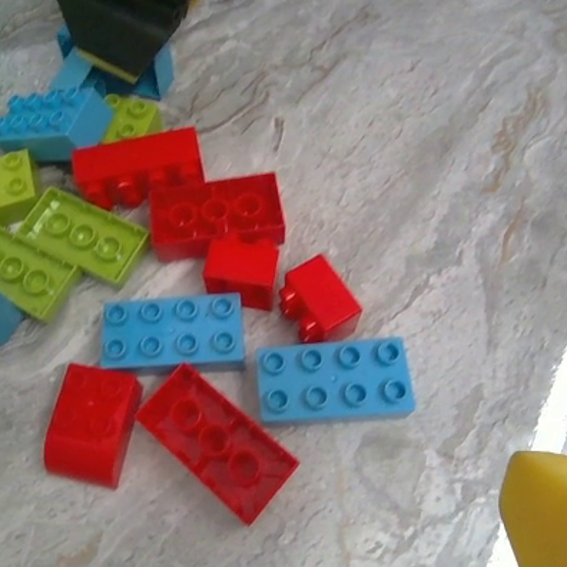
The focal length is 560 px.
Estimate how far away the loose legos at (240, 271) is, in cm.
24.9
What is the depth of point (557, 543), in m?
0.08
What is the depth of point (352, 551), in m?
0.23
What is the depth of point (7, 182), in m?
0.29
